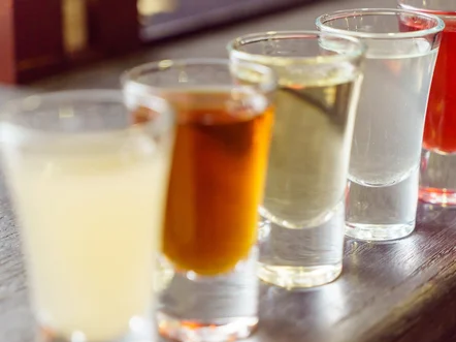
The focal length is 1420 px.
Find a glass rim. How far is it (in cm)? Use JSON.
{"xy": [166, 64], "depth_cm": 45.8}
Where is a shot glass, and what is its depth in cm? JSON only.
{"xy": [212, 193], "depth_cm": 43.7}
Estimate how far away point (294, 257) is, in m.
0.48
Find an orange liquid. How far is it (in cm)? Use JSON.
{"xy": [215, 184], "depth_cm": 43.6}
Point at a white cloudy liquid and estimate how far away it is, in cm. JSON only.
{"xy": [391, 114], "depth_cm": 50.8}
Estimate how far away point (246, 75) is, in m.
0.45
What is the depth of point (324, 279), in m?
0.49
